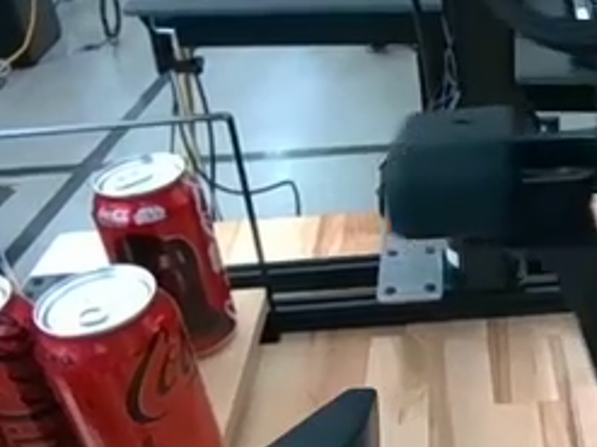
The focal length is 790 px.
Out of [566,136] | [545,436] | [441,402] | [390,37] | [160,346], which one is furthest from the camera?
[390,37]

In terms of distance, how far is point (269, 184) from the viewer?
8.990ft

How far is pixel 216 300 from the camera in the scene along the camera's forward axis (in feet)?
1.703

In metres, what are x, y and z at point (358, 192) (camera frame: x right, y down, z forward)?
(0.209, -0.102, 2.633)

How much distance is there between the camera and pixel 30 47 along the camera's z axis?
4.339 meters

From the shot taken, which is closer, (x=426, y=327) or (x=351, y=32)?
(x=426, y=327)

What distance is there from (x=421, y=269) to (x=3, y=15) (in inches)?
159.23

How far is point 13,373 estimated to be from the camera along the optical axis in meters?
0.388

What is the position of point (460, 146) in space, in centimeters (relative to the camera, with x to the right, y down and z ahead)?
(4.6, -2.2, 22.0)

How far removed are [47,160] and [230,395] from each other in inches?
116.56

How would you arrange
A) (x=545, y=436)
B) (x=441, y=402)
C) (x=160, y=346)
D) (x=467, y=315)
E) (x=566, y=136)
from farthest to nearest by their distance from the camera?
(x=467, y=315), (x=441, y=402), (x=545, y=436), (x=160, y=346), (x=566, y=136)

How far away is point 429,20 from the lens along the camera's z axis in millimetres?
861

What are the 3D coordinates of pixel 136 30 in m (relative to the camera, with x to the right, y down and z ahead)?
(-0.863, -1.063, 4.701)

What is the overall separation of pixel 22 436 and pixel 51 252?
15.90 inches

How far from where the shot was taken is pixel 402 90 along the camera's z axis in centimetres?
337.4

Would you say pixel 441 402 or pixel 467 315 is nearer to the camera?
pixel 441 402

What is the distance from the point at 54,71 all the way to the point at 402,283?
3.937 m

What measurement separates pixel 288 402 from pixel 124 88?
3.529m

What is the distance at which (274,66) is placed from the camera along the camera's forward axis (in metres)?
3.843

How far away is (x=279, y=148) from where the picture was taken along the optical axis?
3.025 m

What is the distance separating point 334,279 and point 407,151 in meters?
0.423

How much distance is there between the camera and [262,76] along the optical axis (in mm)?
3760

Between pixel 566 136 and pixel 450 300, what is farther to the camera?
pixel 450 300
